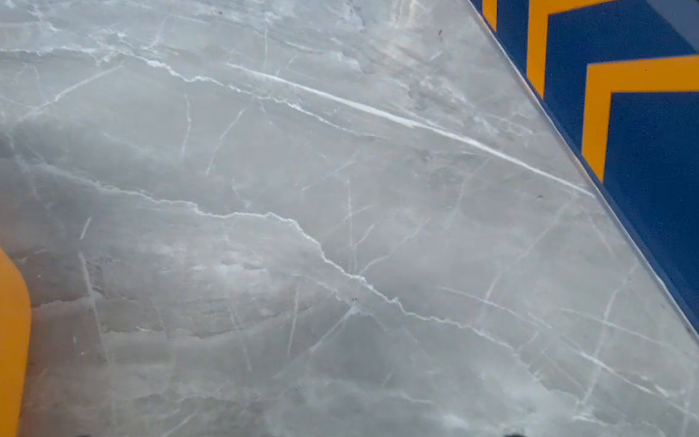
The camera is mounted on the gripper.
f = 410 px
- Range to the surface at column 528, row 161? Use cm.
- 26.0 centimetres
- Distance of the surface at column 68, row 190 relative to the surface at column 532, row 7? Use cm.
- 37.2 centimetres
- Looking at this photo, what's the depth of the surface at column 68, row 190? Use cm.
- 18.5 centimetres
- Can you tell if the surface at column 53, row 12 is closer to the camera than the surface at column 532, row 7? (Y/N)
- Y
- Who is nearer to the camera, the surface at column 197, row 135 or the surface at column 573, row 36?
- the surface at column 197, row 135
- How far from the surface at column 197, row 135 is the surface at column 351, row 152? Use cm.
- 8.7 centimetres
